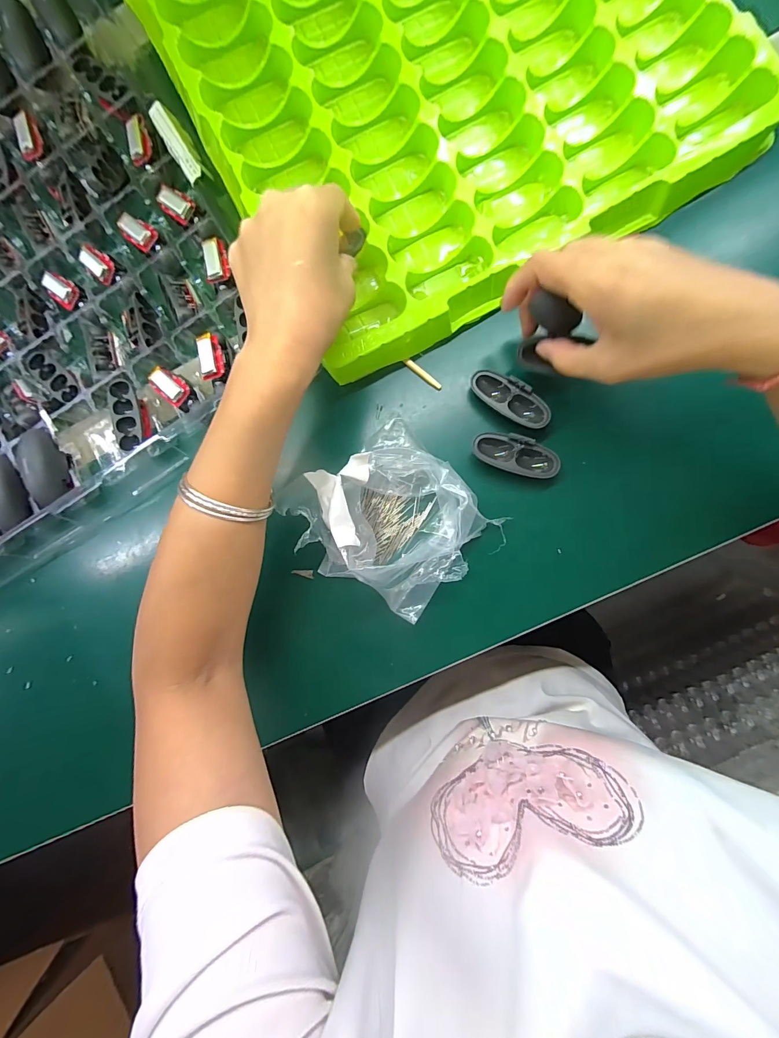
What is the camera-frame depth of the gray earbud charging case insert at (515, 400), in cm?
29.7
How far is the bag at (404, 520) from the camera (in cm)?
29.0
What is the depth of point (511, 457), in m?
0.287
